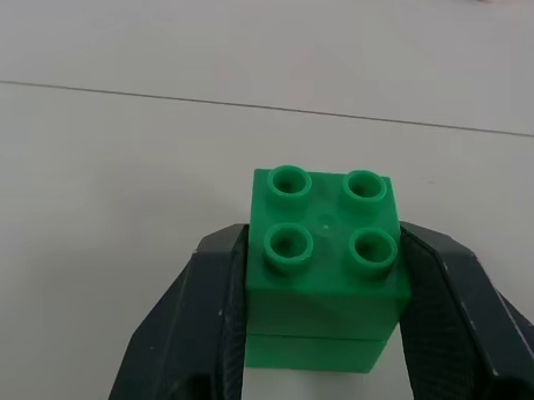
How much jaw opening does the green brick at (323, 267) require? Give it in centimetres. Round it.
about 3 centimetres
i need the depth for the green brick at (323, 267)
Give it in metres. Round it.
about 0.09 metres
